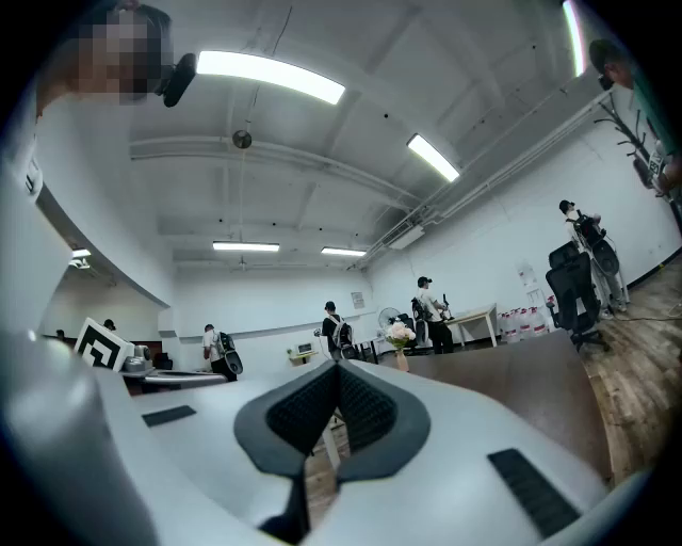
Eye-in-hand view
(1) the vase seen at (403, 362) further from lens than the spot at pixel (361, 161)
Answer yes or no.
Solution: No.
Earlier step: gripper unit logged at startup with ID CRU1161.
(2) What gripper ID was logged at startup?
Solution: CRU1161
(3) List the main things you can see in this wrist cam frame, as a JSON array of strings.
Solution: ["gripper jaws", "people", "ceiling lights", "office chair", "flowers", "table", "fan", "black and white marker", "coat rack"]
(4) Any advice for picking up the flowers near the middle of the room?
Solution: Grip them gently by the container or stems and keep upright, so the petals don't get crushed.
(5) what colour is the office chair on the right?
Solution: The office chair is black.
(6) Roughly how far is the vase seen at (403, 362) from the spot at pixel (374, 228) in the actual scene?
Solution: 3.6 m.
